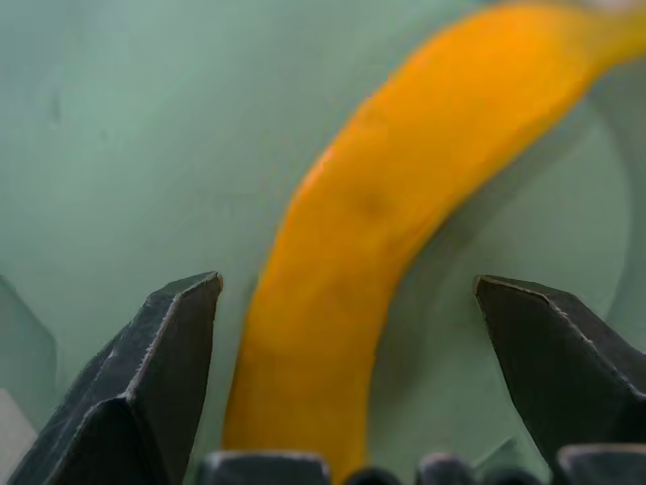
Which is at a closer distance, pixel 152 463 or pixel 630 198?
pixel 152 463

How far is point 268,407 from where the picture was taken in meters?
0.087

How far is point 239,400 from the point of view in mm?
90

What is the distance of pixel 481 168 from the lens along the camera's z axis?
0.094 meters

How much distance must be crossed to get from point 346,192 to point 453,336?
47 mm

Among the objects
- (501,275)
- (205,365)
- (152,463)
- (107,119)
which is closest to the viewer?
(152,463)

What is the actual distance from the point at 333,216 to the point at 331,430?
47 mm

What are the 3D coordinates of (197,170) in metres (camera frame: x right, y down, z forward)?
(-0.038, -0.023, 0.125)

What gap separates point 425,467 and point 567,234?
0.084 meters

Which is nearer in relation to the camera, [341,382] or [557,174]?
[341,382]

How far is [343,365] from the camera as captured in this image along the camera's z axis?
0.289ft

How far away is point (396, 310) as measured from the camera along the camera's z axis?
0.349 ft

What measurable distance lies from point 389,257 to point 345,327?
0.061ft

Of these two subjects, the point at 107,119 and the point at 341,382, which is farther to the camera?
the point at 107,119

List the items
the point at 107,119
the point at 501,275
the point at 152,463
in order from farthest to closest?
the point at 107,119, the point at 501,275, the point at 152,463

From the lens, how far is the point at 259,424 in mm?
87

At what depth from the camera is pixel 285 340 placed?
3.50 inches

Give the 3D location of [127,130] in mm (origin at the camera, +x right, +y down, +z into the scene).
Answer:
(-63, -37, 131)

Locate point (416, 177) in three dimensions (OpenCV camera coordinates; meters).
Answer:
(0.023, -0.015, 0.092)

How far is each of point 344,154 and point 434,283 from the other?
0.042 meters

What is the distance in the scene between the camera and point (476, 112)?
9.4 centimetres

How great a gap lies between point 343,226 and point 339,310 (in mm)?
19

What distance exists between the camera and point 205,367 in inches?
3.24
